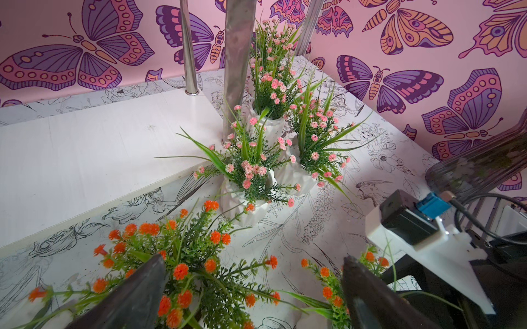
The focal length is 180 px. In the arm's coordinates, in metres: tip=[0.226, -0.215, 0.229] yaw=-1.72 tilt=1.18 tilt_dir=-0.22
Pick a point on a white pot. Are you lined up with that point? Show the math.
White pot: at (231, 198)
Going straight down, the gripper lands at: (238, 288)
Offset right in the image ≈ -0.010 m
Offset up in the image ≈ 0.115 m
Image right, in the arm's axes = (cos(yaw), sin(yaw)) = (cos(-1.72), sin(-1.72)) = (-0.149, -0.989)
Image up, in the arm's axes = (-sin(yaw), cos(yaw)) = (0.989, -0.149)
Move = offset right × image right + offset up × image up = -0.010 × (-0.149, -0.989) + 0.115 × (0.989, -0.149) = (0.115, -0.007) m
New position = tip + move = (0.226, -0.215) + (0.115, -0.007) = (0.341, -0.222) m
Length of the move = √(0.115² + (-0.007)²) = 0.115 m
Lined up (within 0.02 m)? 0.115 ≥ 0.02, so no
